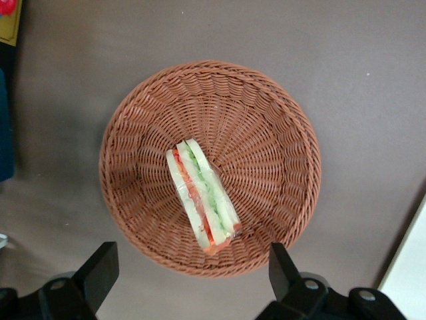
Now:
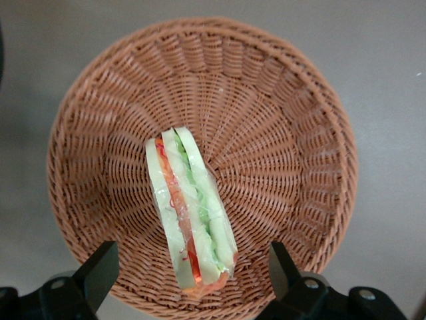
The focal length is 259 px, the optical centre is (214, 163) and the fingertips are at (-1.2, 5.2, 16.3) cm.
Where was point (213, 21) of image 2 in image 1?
[203, 63]
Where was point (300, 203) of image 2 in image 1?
[285, 183]
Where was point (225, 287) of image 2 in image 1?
[236, 250]
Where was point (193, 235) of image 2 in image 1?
[206, 215]
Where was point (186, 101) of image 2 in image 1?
[191, 118]
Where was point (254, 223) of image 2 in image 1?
[252, 202]
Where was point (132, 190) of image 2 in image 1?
[160, 188]
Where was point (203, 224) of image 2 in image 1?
[211, 207]
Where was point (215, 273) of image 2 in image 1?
[222, 237]
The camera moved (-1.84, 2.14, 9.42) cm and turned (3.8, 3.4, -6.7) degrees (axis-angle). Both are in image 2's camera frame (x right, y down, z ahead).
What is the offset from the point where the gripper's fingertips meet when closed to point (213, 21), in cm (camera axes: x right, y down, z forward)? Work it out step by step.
In image 1: (203, 63)
Lens distortion: small
Without the rotation = (203, 63) rotated by (-3.8, -3.4, 6.7) degrees = (199, 81)
Parallax in y = 81 - 21 = 60 px
Pixels from centre = 81 - 163 = -82 px
Depth = (focal length * move down - pixels from centre * move ahead) / parallax = (259 * 2.14 - (-82) * 9.42) / 60 = (554.26 - (-772.44)) / 60 = 1326.7 / 60 = 22.1 cm
Right of the camera = (x - centre x) * depth / focal length = (213 - 214) * 22.1 / 259 = -0.1 cm
Down from the camera = (y - centre y) * depth / focal length = (21 - 163) * 22.1 / 259 = -12.1 cm
From the fingertips = (right, down, depth) - fingertips = (-0.1, -12.1, 22.1) - (-1.2, 5.2, 16.3) = (1.1, -17.3, 5.8) cm
Between the fingers? no
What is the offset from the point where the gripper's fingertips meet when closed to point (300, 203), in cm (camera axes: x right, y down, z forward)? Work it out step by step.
In image 1: (285, 183)
Lens distortion: small
Without the rotation = (285, 183) rotated by (-3.8, -3.4, 6.7) degrees = (265, 207)
Parallax in x = 265 - 300 = -35 px
Pixels from centre = 265 - 214 = 51 px
Depth = (focal length * move right - pixels from centre * move ahead) / parallax = (259 * (-1.84) - 51 * 9.42) / (-35) = (-476.56 - 480.42) / (-35) = -956.98 / (-35) = 27.3 cm
Right of the camera = (x - centre x) * depth / focal length = (300 - 214) * 27.3 / 259 = 9.1 cm
Down from the camera = (y - centre y) * depth / focal length = (203 - 163) * 27.3 / 259 = 4.2 cm
From the fingertips = (right, down, depth) - fingertips = (9.1, 4.2, 27.3) - (-1.2, 5.2, 16.3) = (10.3, -1.0, 11.0) cm
Between the fingers? no
